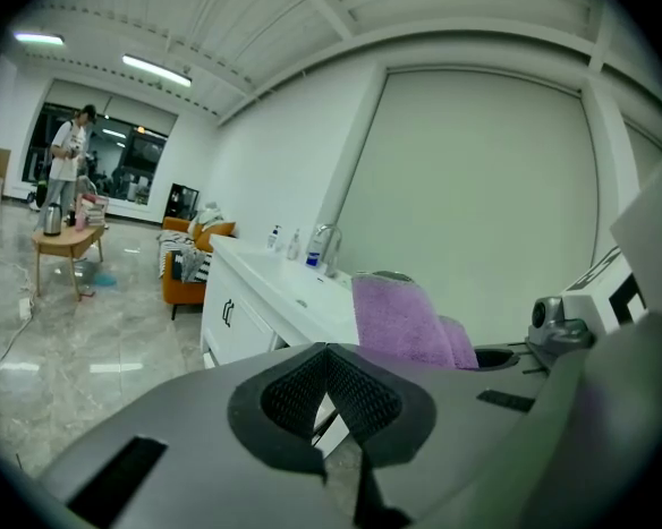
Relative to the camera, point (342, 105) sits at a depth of 99cm.
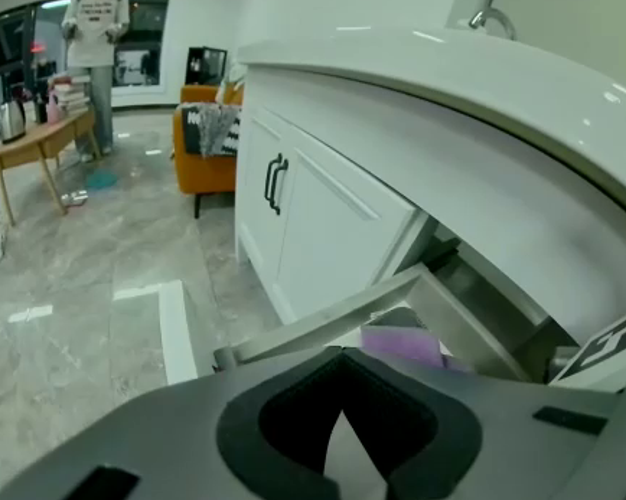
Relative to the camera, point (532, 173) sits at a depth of 10cm.
